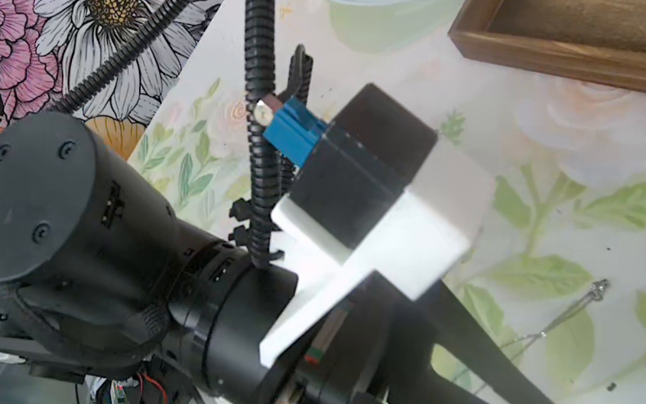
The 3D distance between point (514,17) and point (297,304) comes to 14.2 inches.
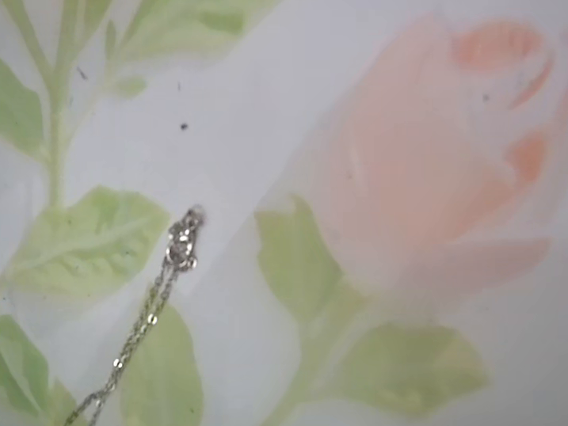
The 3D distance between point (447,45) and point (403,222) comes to 1.2 inches.
